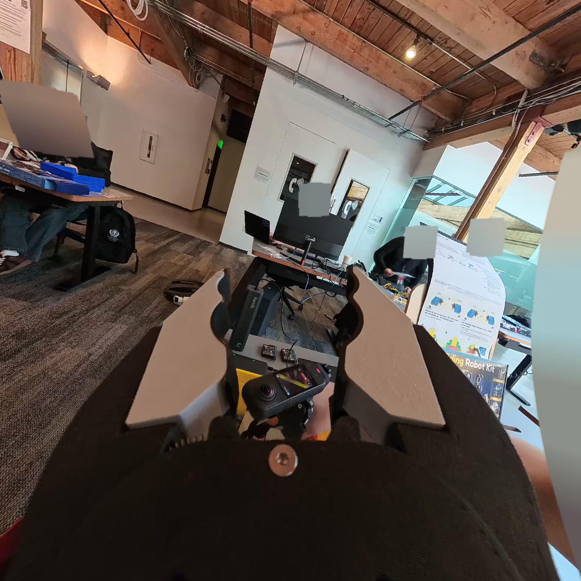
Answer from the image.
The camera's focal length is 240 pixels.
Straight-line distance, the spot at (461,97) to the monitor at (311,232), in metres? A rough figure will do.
3.9 metres

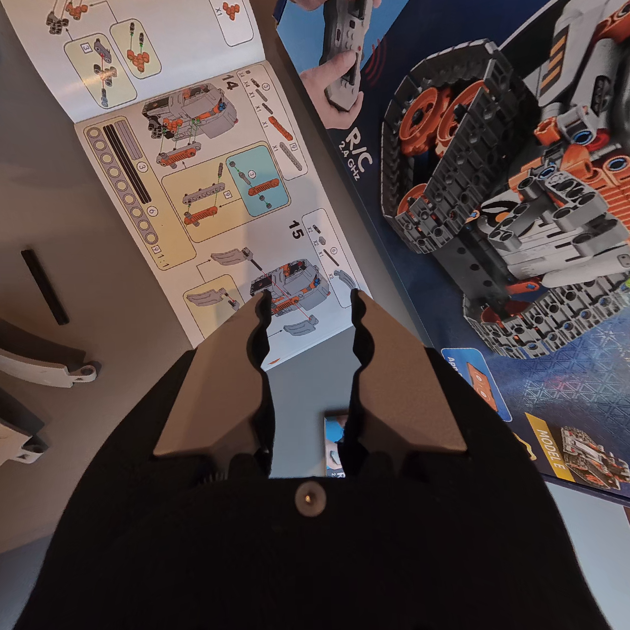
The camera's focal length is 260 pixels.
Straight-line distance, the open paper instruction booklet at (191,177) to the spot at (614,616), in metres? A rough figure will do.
0.5 metres

